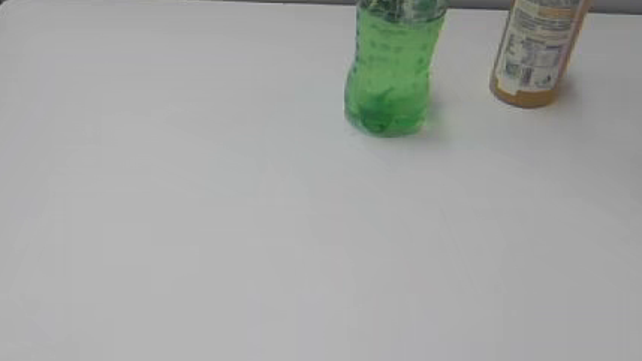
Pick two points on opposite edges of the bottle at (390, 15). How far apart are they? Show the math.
Actual size ≈ 5.7 cm
Opposite edges: (358, 9), (440, 26)
Size in pixels = √((440 − 358)² + (26 − 9)²) = 84 px
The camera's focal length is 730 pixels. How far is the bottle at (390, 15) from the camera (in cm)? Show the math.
Depth = focal length × actual size / size in pixels = 730 × 5.7 / 84 = 49.5 cm
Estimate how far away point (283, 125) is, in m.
0.579
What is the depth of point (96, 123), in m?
0.580
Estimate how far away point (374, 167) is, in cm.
54.3
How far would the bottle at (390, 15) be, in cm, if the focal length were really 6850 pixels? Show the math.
Depth = focal length × actual size / size in pixels = 6850 × 5.7 / 84 = 464.8 cm
